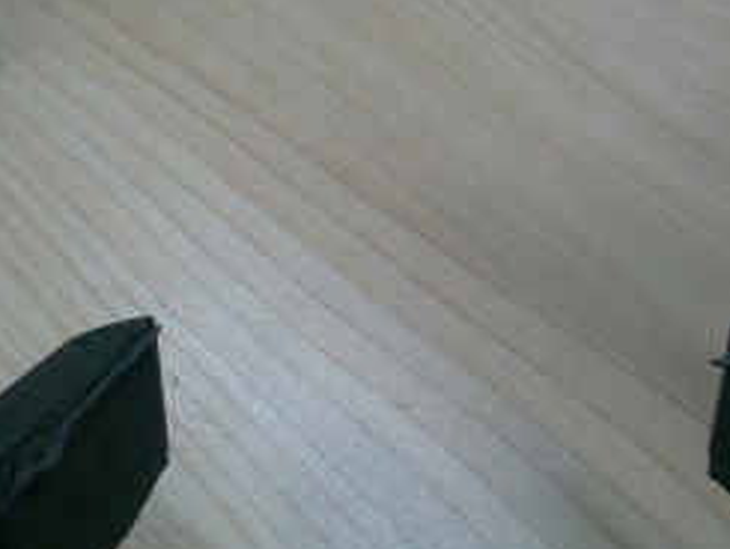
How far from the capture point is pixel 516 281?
0.15 m

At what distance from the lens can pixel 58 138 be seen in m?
0.19

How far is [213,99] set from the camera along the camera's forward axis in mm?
195

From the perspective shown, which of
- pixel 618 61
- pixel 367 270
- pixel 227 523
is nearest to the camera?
pixel 227 523

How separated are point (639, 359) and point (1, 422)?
124mm

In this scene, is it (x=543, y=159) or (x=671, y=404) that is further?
(x=543, y=159)

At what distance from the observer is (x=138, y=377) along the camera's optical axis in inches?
3.38

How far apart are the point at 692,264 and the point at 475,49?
98 millimetres

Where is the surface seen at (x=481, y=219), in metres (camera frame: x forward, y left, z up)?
(0.166, -0.030, 0.014)

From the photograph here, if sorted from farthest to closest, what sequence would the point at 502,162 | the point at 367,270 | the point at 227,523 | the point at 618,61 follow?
1. the point at 618,61
2. the point at 502,162
3. the point at 367,270
4. the point at 227,523

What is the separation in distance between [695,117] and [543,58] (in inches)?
1.94

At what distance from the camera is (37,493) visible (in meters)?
0.06

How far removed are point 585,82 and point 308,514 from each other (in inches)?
5.97

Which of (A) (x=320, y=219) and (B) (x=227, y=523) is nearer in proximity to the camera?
(B) (x=227, y=523)

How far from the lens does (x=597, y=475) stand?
12.6 cm

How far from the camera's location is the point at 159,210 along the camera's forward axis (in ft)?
0.56

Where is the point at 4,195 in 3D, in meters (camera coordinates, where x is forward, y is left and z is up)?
(0.172, 0.095, 0.021)

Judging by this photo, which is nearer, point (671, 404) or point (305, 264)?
point (671, 404)

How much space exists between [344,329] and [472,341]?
2.9 centimetres

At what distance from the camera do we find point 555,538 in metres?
0.12

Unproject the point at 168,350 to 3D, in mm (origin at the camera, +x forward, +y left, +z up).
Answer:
(144, 44, -17)

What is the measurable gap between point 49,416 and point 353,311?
3.45 inches

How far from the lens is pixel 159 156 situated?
0.595 ft
